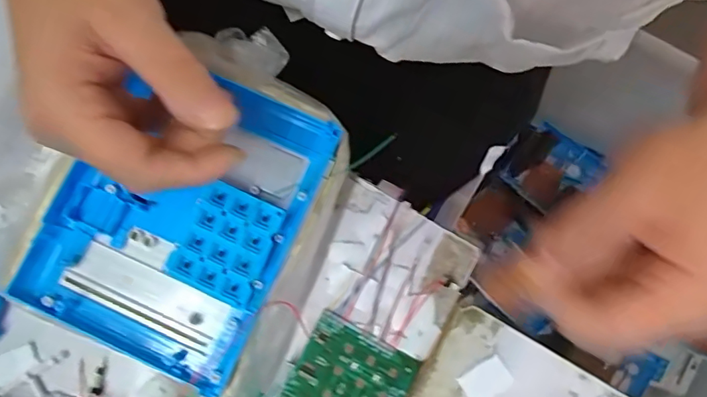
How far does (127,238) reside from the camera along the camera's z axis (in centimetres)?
29.9

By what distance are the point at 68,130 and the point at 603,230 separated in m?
0.211

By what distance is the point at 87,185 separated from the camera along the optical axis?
294 millimetres

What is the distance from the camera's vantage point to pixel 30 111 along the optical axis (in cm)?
18.8

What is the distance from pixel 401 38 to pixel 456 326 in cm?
17.5

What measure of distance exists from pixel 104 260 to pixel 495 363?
23.7cm

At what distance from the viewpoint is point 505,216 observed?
0.927 metres

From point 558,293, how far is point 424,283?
125 millimetres

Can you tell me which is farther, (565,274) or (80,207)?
(80,207)

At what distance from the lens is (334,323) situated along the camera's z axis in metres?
0.326

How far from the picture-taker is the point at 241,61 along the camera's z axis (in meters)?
0.328

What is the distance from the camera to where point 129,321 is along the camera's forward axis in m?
0.294

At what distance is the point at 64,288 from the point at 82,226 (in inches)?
1.42

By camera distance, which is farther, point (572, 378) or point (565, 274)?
point (572, 378)

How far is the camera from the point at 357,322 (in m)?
0.329

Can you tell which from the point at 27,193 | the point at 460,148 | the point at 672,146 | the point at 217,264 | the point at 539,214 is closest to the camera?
the point at 672,146

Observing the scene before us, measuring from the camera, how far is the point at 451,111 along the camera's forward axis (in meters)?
0.444

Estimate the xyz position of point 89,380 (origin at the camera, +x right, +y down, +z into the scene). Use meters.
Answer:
(-0.162, 0.111, 0.314)

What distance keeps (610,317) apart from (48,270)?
0.282 metres

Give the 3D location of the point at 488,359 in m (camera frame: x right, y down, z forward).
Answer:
(0.080, 0.095, 0.318)

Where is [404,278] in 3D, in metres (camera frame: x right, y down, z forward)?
(0.032, 0.050, 0.333)

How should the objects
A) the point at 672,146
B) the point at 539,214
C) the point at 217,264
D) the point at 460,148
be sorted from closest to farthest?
the point at 672,146
the point at 217,264
the point at 460,148
the point at 539,214

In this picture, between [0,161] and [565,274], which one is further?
[0,161]
